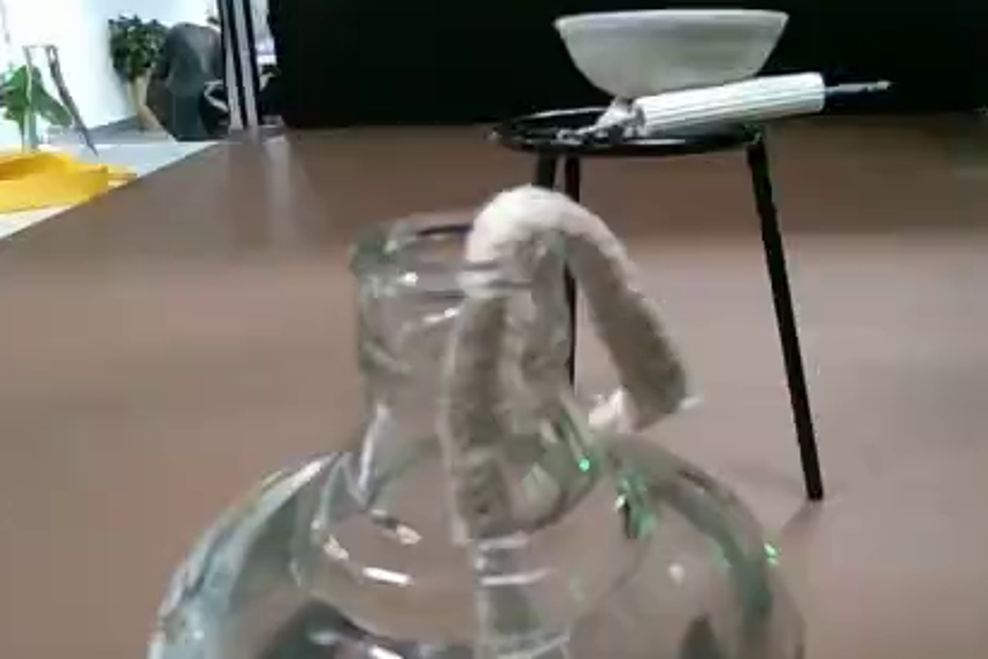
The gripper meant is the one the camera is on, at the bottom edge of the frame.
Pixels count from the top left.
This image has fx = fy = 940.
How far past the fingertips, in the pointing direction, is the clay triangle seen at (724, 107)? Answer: Close to 0.116 meters.
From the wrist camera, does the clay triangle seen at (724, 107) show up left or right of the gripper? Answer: Pretty sure it's right.
